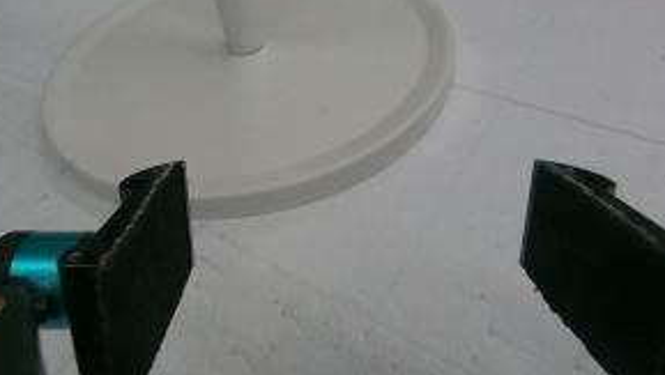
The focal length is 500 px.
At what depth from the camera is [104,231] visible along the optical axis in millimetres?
74

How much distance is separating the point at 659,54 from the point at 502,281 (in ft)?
0.54

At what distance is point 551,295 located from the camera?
0.326ft

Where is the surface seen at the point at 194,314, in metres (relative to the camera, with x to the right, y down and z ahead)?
(-0.048, 0.044, 0.171)

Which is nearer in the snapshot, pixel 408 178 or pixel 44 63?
pixel 408 178

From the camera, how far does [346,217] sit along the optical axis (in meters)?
0.20

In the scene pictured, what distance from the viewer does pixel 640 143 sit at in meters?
0.21

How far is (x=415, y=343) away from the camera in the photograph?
0.16 meters

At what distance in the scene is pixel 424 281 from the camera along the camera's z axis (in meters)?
0.17

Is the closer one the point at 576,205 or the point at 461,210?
the point at 576,205

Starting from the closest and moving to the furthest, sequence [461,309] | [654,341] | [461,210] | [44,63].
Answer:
[654,341], [461,309], [461,210], [44,63]

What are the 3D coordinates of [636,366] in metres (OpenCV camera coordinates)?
(0.045, 0.027, 0.078)

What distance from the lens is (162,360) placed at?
0.16 m

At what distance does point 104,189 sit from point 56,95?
74 mm

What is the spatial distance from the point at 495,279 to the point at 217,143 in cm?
11.7

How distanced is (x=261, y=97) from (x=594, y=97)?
0.15 m

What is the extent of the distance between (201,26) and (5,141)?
114 mm

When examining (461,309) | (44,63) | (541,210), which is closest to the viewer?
(541,210)

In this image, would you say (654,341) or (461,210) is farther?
(461,210)

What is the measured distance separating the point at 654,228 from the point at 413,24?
0.20 metres

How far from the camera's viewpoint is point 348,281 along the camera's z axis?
177mm

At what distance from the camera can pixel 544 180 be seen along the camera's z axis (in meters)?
0.10

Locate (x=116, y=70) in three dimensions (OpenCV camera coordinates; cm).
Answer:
(-10.9, -5.9, 24.4)
